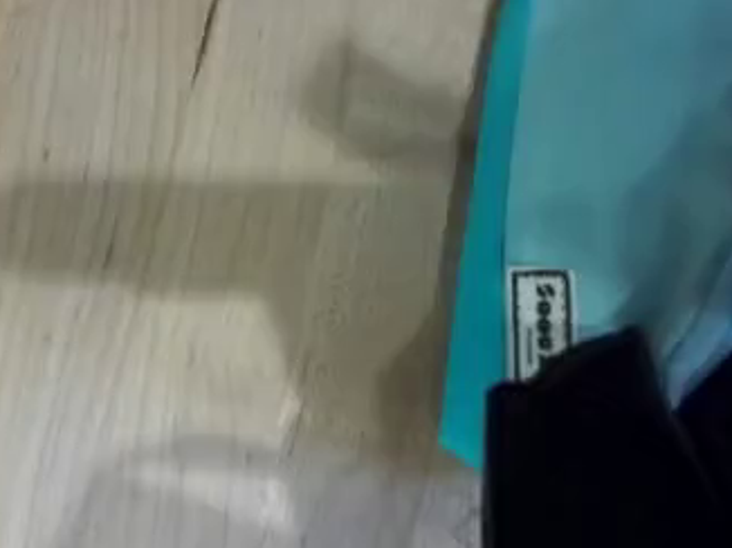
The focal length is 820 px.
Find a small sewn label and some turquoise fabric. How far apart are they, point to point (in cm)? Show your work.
Small sewn label: at (540, 326), depth ~ 20.5 cm
Turquoise fabric: at (654, 124), depth ~ 19.8 cm
Offset in the image plane ~ 5.6 cm
Depth offset = 20.5 - 19.8 = 0.7 cm
Total distance = sqrt(offset in the image plane**2 + depth offset**2) = sqrt(5.6**2 + 0.7**2) = 5.6 cm
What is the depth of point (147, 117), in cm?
23.7
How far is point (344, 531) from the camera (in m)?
0.247
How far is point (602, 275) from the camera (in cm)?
20.1
